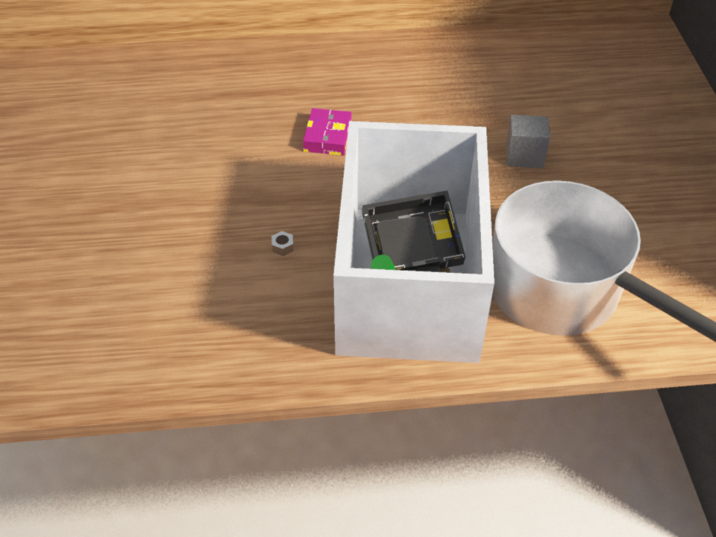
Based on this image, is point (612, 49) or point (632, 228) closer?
point (632, 228)

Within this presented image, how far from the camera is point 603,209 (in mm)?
1332

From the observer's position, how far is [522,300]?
126.4 centimetres

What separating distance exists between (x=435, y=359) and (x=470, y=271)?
141 millimetres

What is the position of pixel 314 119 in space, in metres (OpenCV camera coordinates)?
(-0.075, -0.255, 1.561)

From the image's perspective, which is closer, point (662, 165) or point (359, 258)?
point (359, 258)

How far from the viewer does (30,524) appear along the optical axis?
1.805 meters

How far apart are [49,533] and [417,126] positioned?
1110mm

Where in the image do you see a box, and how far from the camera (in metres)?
[527,141], 1.479 metres

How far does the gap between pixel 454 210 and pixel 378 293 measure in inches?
13.13

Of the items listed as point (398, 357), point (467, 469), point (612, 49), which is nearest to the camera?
point (398, 357)

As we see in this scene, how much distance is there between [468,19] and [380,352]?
0.827m

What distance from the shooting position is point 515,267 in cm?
123.3

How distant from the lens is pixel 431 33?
177.4 centimetres

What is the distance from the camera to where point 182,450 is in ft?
6.287

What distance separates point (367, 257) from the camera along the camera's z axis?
1.382m

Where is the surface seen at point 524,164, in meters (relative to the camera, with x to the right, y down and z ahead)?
(0.278, -0.173, 1.516)

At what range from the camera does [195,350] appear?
1.268 meters
